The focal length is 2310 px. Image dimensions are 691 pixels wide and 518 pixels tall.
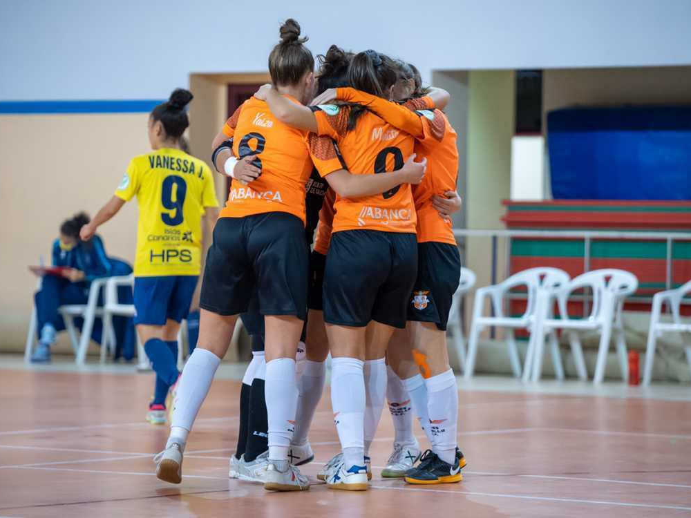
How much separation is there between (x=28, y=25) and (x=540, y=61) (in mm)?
5114

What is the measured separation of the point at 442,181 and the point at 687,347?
945cm

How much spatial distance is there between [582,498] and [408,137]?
4.51 ft

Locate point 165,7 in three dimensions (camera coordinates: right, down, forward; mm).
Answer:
(-1582, -2214, 20299)

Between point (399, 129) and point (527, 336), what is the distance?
12.4m

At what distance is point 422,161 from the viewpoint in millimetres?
8109

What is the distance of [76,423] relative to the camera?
37.0 feet

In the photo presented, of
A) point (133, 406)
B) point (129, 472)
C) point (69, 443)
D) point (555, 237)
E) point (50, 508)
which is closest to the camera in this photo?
point (50, 508)

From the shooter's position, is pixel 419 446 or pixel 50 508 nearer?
pixel 50 508

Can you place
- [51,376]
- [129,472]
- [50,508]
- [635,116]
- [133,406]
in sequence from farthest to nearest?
[635,116]
[51,376]
[133,406]
[129,472]
[50,508]

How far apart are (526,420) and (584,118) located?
12.0 m

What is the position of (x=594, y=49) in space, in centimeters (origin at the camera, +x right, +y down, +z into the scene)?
(197, -166, 1829)

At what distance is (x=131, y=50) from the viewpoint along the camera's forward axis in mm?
20440

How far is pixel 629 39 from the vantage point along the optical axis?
1817cm

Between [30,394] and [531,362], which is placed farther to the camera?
[531,362]

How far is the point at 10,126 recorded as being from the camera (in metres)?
21.2

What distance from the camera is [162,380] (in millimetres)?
11361

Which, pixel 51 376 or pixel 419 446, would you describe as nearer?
pixel 419 446

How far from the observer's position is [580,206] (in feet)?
68.9

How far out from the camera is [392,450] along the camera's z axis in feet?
32.1

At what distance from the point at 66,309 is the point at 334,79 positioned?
1170cm

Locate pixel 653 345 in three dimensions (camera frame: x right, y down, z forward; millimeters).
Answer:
(2285, 644, 17137)

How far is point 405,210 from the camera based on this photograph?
307 inches
